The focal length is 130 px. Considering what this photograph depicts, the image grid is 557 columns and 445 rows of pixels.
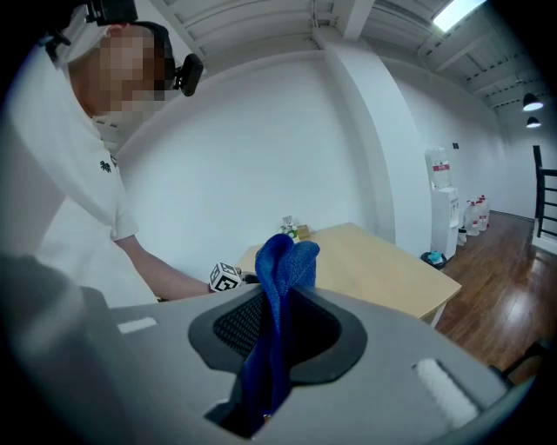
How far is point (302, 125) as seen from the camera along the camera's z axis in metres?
1.017

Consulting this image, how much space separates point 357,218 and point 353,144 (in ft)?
2.284

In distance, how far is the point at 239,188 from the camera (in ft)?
3.748

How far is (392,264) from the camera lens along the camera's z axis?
0.431 metres

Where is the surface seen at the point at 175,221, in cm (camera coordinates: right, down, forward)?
(-116.7, 1.1, 123.7)

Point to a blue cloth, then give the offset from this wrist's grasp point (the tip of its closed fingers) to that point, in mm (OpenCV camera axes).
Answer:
(281, 286), offset (8, -2, -11)

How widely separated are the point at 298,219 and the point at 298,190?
0.838 ft

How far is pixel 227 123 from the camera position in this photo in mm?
1028

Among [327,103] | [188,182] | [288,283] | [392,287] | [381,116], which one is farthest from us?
[188,182]

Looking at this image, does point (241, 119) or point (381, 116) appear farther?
point (241, 119)

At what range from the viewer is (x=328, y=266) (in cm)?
59.3

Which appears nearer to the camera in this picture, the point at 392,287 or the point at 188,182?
the point at 392,287

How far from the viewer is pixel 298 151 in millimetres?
1064

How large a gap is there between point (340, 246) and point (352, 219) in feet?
1.743

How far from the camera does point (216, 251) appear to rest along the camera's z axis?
1.273 m

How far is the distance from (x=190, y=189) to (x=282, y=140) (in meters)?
1.017

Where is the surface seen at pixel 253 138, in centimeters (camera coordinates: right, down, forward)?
(-23.7, -73.2, 105.3)

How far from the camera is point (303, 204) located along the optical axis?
1.146 metres
